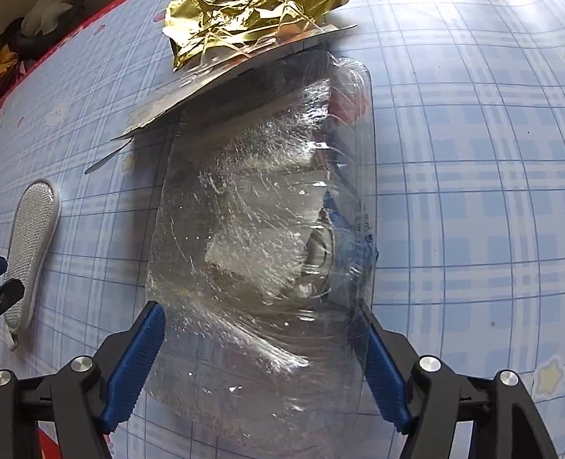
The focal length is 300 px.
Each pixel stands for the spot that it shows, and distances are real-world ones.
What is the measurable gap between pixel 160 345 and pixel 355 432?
0.303 feet

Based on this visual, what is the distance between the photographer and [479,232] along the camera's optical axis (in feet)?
0.38

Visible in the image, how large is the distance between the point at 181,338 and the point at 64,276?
17.0 cm

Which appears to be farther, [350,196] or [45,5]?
[45,5]

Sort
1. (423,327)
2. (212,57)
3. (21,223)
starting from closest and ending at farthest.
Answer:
(423,327), (212,57), (21,223)

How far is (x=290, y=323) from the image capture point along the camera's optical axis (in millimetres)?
95

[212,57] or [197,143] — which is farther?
[212,57]

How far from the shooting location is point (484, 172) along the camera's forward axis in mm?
121

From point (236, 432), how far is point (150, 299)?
0.213ft

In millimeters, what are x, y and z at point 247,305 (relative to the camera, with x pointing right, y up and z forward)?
(-12, -26, 101)

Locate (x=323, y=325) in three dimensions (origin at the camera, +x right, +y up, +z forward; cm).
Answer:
(1.3, -3.0, 9.3)

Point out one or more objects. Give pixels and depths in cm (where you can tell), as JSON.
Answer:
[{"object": "clear plastic bottle", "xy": [265, 241]}, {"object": "desk", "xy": [501, 192], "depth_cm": 11.6}]

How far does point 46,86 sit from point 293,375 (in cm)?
56.9

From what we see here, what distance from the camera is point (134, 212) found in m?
0.19

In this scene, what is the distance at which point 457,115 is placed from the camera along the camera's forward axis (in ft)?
0.43

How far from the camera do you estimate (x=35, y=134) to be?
31.1 centimetres

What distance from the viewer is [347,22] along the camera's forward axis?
0.565 feet

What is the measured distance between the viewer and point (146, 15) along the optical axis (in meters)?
0.28
